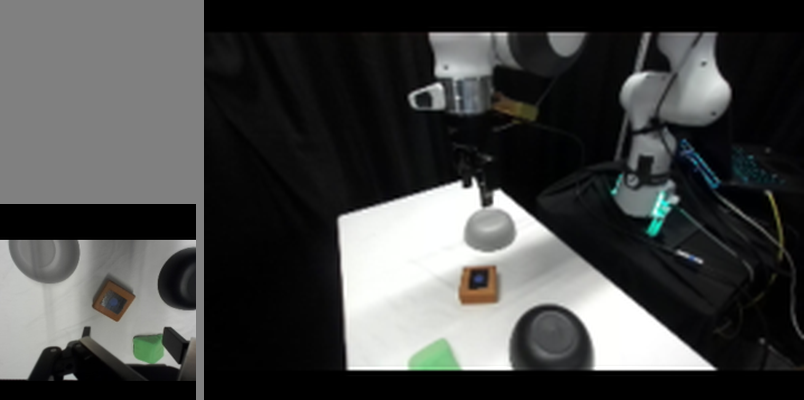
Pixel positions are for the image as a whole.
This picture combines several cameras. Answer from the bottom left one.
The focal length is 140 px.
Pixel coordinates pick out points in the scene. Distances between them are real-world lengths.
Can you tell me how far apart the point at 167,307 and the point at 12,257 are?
460 millimetres

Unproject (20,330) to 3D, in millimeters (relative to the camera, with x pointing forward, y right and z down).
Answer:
(434, -248, 90)

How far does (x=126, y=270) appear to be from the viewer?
387 millimetres

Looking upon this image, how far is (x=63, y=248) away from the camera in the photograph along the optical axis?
0.360m

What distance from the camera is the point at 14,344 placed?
0.447 meters

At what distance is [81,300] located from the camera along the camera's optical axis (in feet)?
1.343

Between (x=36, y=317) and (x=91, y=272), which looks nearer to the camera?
(x=91, y=272)

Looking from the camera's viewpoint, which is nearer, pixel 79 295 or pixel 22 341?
pixel 79 295

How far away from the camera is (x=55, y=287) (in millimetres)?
398

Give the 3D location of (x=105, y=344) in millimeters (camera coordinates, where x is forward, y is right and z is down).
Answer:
(450, 27, 145)

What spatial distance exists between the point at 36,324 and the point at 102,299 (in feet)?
0.751

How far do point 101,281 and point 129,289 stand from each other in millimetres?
85

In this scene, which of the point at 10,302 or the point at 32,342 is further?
the point at 32,342

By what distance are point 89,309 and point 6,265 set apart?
0.847 ft

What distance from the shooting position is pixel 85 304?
1.353 ft

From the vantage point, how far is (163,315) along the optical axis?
0.424 metres

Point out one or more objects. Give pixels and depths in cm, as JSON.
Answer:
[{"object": "green triangle", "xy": [147, 347], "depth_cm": 40.6}, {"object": "orange block", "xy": [113, 299], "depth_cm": 37.1}, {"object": "grey dome", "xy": [44, 259], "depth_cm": 36.5}, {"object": "black dome", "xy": [193, 278], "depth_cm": 34.1}]

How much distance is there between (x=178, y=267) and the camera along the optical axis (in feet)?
1.143
